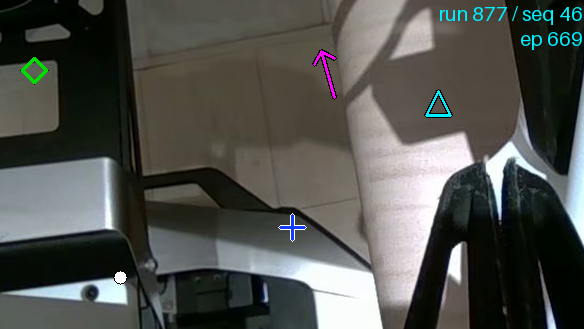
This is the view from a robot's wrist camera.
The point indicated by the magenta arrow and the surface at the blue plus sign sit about 50 cm from each other.
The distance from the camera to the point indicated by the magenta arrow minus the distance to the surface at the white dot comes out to 81 cm.
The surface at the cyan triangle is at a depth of 34 cm.
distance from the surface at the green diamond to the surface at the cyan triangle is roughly 36 cm
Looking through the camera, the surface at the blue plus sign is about 93 cm away.
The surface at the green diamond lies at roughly 58 cm from the camera.
